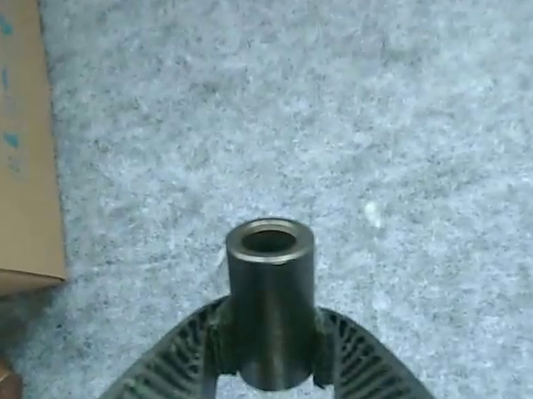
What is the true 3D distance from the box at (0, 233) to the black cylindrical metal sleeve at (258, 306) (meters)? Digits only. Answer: 0.097
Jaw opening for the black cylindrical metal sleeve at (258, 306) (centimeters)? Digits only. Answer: 1.9
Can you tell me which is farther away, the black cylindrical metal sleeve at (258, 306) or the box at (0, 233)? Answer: box
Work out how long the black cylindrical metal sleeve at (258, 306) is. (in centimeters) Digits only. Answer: 3.9
